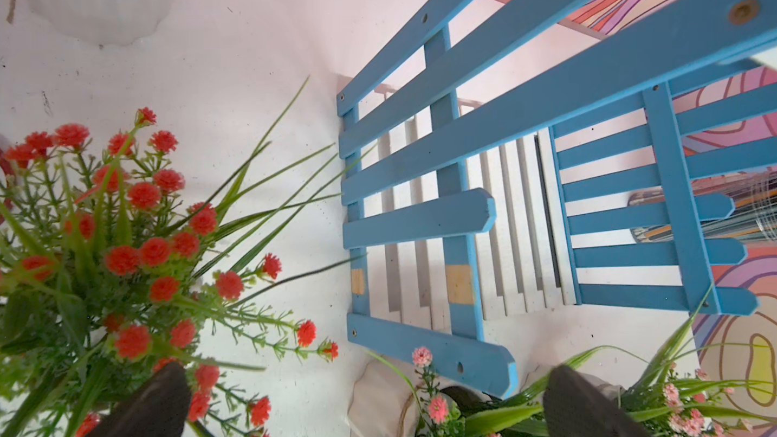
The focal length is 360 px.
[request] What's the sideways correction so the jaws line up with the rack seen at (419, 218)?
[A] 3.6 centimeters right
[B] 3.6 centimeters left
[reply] [A]
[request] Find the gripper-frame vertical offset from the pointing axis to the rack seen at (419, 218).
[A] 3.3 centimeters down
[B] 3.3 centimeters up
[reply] [A]
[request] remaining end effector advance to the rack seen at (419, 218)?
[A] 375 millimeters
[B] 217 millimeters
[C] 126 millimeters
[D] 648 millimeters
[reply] [C]
